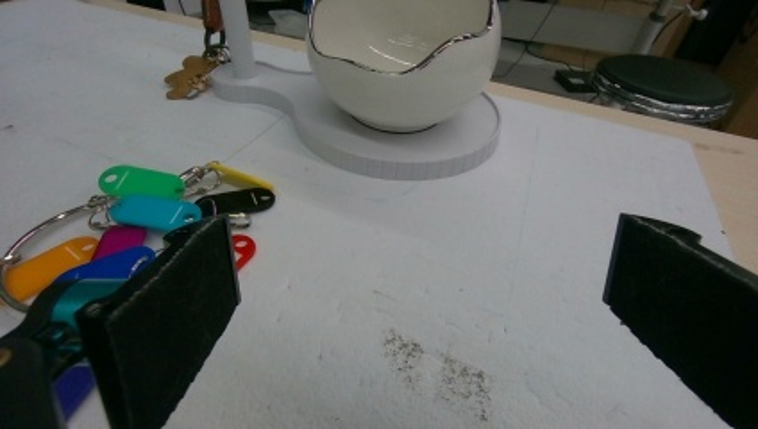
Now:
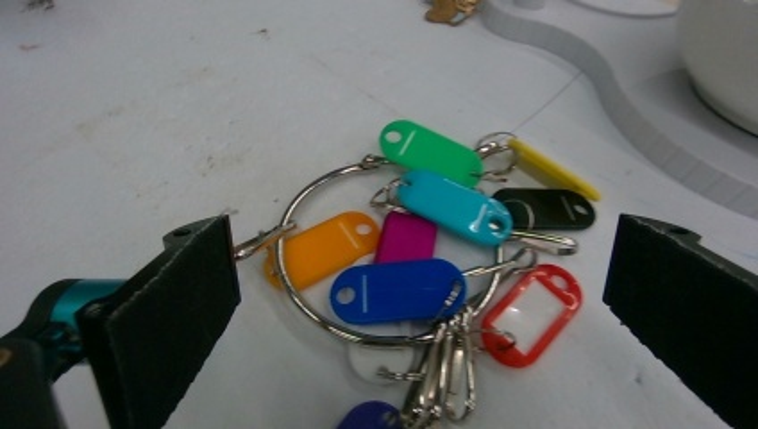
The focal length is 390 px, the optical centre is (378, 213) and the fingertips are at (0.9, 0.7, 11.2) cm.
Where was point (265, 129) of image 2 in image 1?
[1, 198]
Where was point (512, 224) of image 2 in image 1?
[201, 215]
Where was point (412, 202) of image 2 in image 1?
[121, 216]
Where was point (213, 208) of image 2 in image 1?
out of view
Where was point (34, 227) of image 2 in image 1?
out of view
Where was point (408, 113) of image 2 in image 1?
[138, 163]
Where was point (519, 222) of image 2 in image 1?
[206, 213]
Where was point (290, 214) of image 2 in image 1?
[13, 251]
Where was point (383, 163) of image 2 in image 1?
[107, 199]
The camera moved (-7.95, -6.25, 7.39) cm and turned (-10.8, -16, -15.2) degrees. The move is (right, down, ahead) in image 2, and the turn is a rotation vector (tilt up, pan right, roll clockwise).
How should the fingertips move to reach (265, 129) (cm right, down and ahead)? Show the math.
Match in image 1: (1, 198)
Lens distortion: small
With the camera's turn undone = (1, 198) rotated by (10.8, 16, 15.2) degrees = (181, 61)
Parallax in x = 181 − 265 = -84 px
Pixels from centre = 181 − 378 = -197 px
Depth = (focal length × move right − pixels from centre × move ahead) / parallax = (390 × (-7.95) − (-197) × 7.39) / (-84) = (-3100.5 − (-1455.83)) / (-84) = -1644.67 / (-84) = 19.6 cm
Right of the camera = (x − centre x) × depth / focal length = (265 − 378) × 19.6 / 390 = -5.7 cm
Down from the camera = (y − centre y) × depth / focal length = (129 − 213) × 19.6 / 390 = -4.2 cm
From the fingertips = (right, down, depth) − fingertips = (-5.7, -4.2, 19.6) − (0.9, 0.7, 11.2) = (-6.6, -4.9, 8.4) cm
Is that point where the fingertips would close? no
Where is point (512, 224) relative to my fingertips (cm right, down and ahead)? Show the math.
Match in image 1: (201, 215)
Lens distortion: small
With the camera's turn undone = (201, 215) rotated by (10.8, 16, 15.2) degrees = (331, 113)
Parallax in x = 331 − 512 = -181 px
Pixels from centre = 331 − 378 = -47 px
Depth = (focal length × move right − pixels from centre × move ahead) / parallax = (390 × (-7.95) − (-47) × 7.39) / (-181) = (-3100.5 − (-347.33)) / (-181) = -2753.17 / (-181) = 15.2 cm
Right of the camera = (x − centre x) × depth / focal length = (512 − 378) × 15.2 / 390 = 5.2 cm
Down from the camera = (y − centre y) × depth / focal length = (224 − 213) × 15.2 / 390 = 0.4 cm
From the fingertips = (right, down, depth) − fingertips = (5.2, 0.4, 15.2) − (0.9, 0.7, 11.2) = (4.3, -0.3, 4.0) cm
Is that point where the fingertips would close? no
